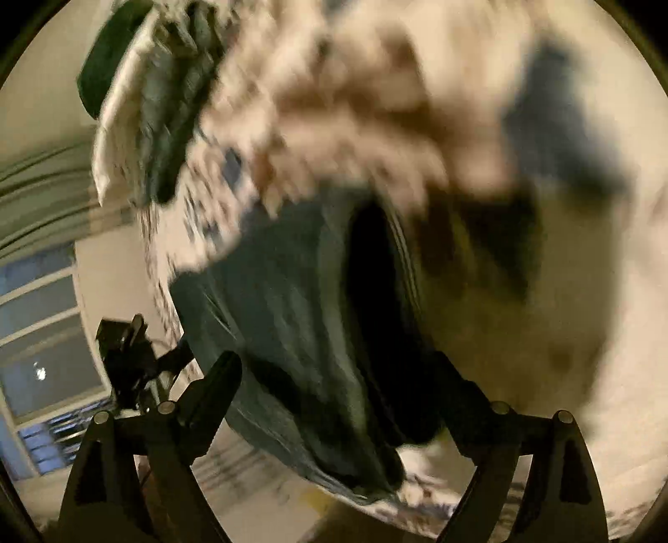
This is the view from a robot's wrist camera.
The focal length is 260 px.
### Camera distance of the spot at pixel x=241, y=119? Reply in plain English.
18.4 centimetres, roughly.

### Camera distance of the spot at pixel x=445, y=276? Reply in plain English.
11.2 centimetres, roughly.

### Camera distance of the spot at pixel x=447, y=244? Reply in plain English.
10.7 centimetres, roughly.

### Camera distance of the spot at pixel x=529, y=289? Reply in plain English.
8.5 centimetres, roughly.

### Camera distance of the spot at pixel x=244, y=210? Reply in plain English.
21.7 centimetres, roughly.

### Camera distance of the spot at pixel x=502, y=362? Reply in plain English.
10.3 centimetres, roughly.

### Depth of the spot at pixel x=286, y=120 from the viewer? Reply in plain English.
Depth: 14.8 centimetres.

